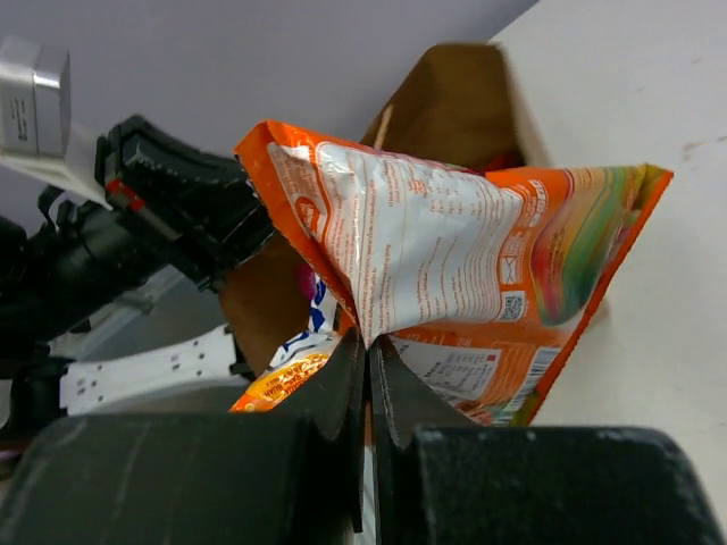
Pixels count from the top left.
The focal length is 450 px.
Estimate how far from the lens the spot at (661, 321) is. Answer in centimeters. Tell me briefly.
The spot at (661, 321) has a depth from the camera of 45.5 centimeters.
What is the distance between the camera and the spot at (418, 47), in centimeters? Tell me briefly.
The depth of the spot at (418, 47) is 63.1 centimeters.
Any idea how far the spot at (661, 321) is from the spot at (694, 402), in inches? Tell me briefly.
The distance separating the spot at (661, 321) and the spot at (694, 402) is roughly 3.2 inches.
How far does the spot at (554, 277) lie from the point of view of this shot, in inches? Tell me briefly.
The distance from the camera to the spot at (554, 277) is 6.2 inches.
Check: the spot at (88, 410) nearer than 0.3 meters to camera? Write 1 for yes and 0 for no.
0
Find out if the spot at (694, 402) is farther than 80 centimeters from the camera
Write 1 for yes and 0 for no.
0
